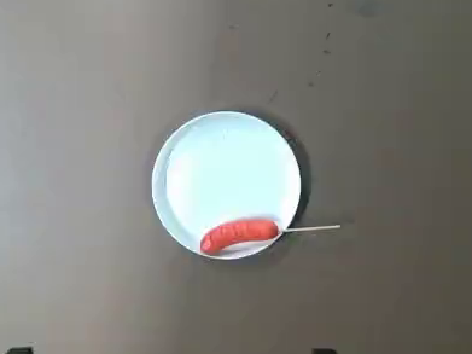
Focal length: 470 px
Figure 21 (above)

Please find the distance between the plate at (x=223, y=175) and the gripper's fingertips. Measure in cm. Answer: Close to 44.4 cm.
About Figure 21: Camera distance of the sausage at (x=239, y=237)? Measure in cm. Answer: 57.6 cm.
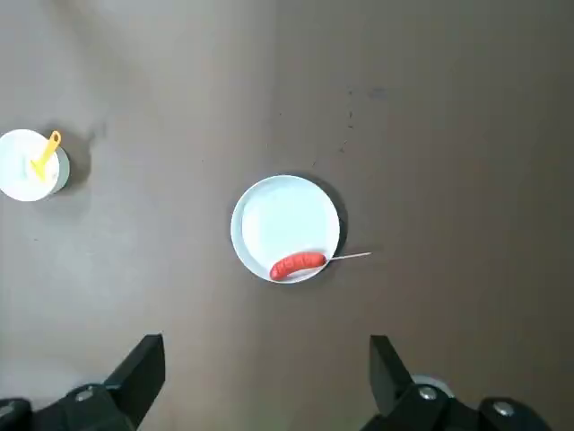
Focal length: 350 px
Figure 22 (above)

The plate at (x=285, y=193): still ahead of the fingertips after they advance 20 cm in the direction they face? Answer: Yes.
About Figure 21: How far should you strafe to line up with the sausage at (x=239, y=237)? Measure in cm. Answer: Close to 5.3 cm right.
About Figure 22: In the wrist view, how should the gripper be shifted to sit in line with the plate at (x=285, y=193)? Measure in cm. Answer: It needs 0.2 cm right and 4.3 cm up.
